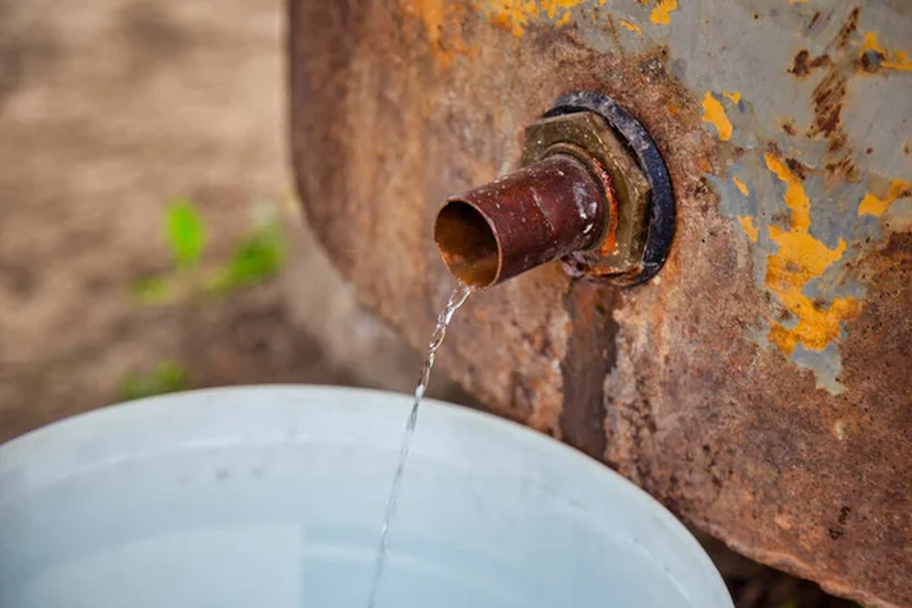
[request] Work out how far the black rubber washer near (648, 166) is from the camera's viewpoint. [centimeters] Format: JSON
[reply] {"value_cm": 47.1}
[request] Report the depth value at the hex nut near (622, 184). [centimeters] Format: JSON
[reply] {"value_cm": 47.7}
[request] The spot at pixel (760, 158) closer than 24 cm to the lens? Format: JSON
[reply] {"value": false}
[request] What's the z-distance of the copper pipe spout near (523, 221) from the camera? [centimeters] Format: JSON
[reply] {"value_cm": 46.8}
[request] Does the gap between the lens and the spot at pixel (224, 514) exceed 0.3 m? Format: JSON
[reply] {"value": true}
